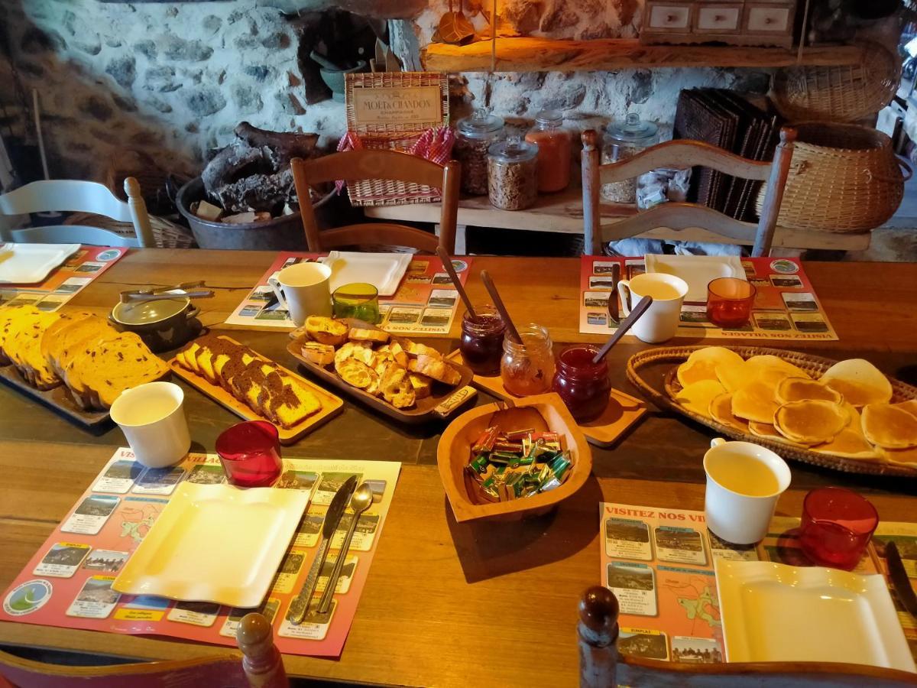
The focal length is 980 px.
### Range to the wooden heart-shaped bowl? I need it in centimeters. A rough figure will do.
The distance between the lens and the wooden heart-shaped bowl is 142 centimetres.

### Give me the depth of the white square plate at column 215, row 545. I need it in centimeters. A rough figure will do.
The white square plate at column 215, row 545 is at a depth of 129 centimetres.

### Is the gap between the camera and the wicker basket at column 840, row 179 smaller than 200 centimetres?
No.

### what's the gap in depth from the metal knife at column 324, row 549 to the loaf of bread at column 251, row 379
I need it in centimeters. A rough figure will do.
Behind the metal knife at column 324, row 549, at a greater camera distance, sits the loaf of bread at column 251, row 379, by 28 centimetres.

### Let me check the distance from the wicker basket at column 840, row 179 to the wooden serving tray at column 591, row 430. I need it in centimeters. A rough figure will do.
The distance of the wicker basket at column 840, row 179 from the wooden serving tray at column 591, row 430 is about 133 centimetres.

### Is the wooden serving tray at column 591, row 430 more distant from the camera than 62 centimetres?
Yes.

